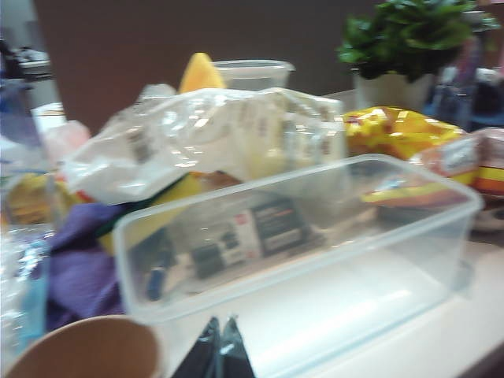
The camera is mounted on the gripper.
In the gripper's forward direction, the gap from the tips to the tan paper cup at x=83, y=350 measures 65 mm.
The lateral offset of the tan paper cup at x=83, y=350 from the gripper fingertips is 89 mm to the left.
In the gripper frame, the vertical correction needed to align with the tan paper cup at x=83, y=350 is 95 mm down.
